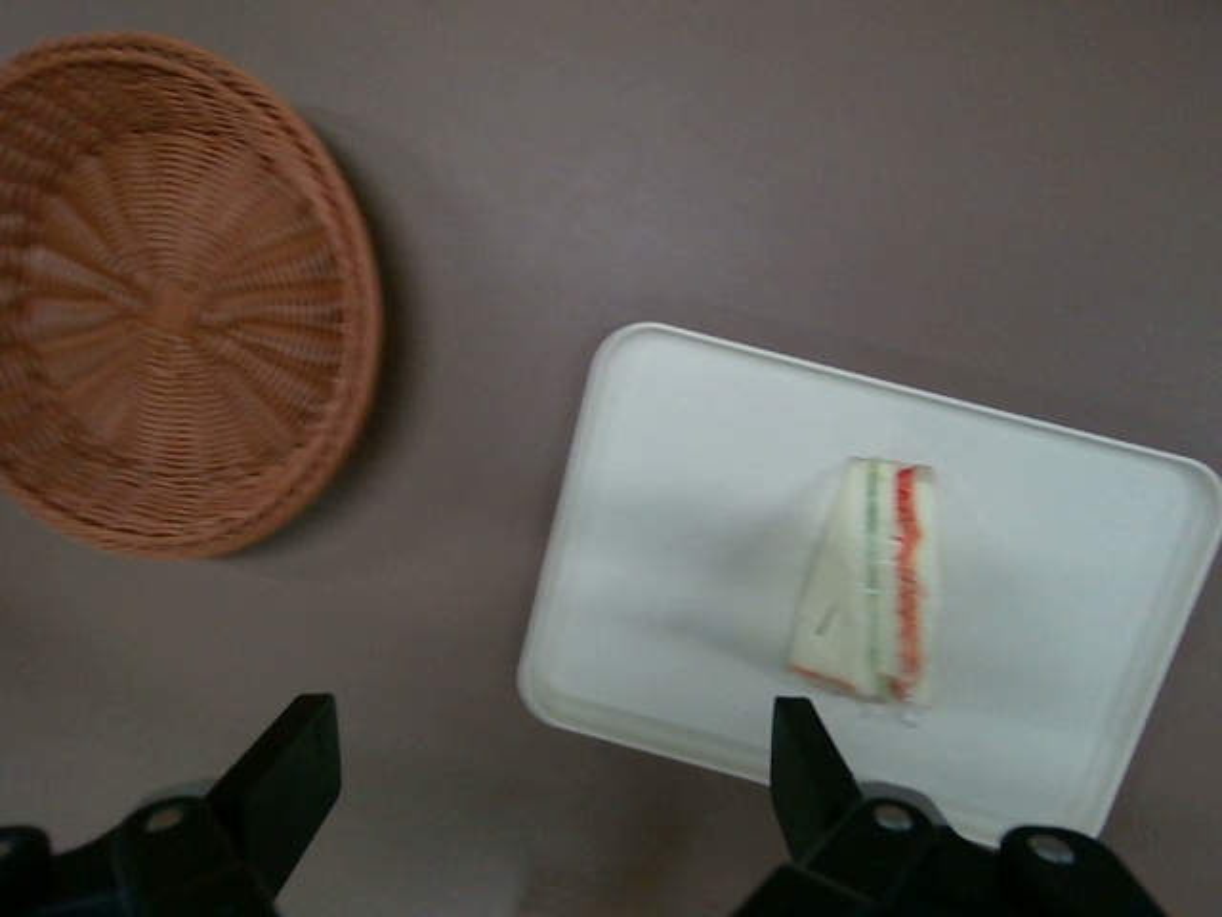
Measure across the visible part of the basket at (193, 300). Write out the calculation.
Actual size ≈ 28.1 cm
Edges: (190, 46), (190, 556)
Size in the image = 556 − 46 = 510 px
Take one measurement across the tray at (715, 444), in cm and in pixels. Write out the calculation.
Actual size ≈ 38.3 cm
Edges: (556, 515), (1165, 670)
Size in the image = √((1165 − 556)² + (670 − 515)²) = 628 px
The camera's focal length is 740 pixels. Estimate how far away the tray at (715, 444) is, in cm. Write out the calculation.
Distance from the camera = focal length × actual size ÷ size in the image = 740 × 38.3 ÷ 628 = 45.1 cm
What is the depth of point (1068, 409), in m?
0.430
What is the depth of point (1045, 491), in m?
0.438
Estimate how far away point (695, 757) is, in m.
0.483
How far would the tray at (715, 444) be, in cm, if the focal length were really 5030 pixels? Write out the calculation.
Distance from the camera = focal length × actual size ÷ size in the image = 5030 × 38.3 ÷ 628 = 306.8 cm
